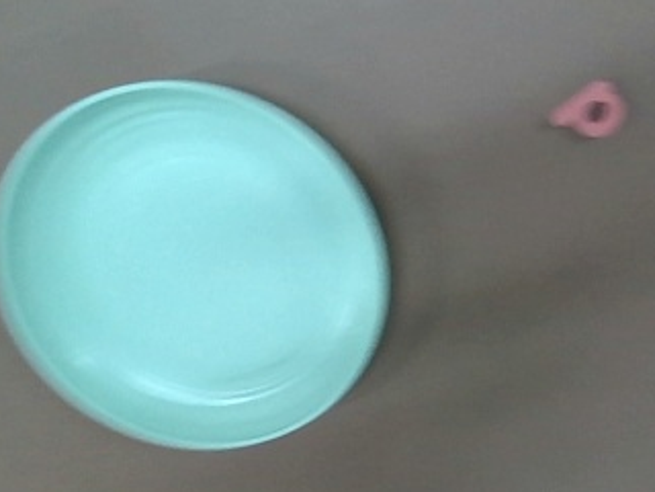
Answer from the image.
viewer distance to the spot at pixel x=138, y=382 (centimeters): 45
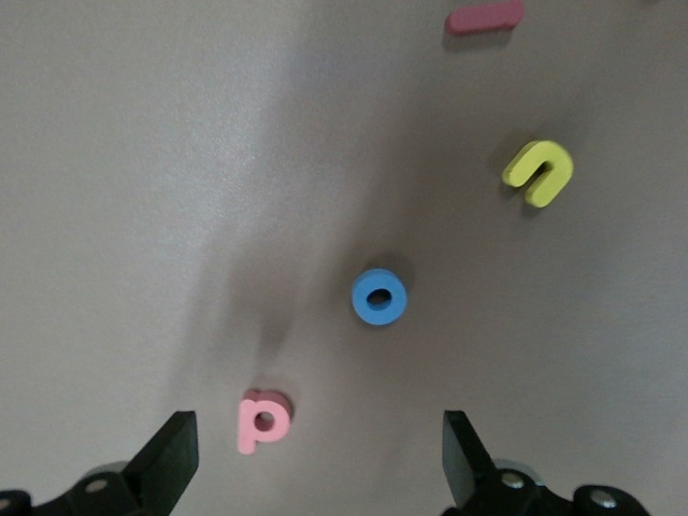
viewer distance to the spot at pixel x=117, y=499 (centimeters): 10
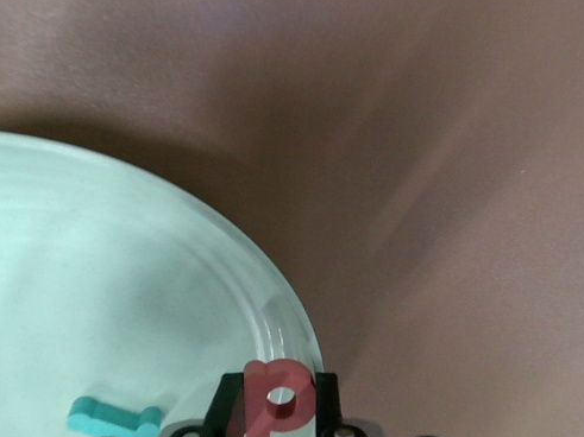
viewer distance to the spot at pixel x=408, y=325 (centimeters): 19
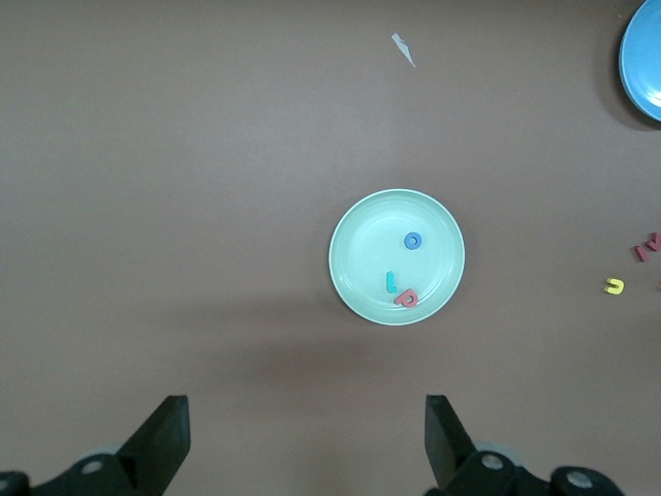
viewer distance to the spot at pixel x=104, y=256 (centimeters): 57
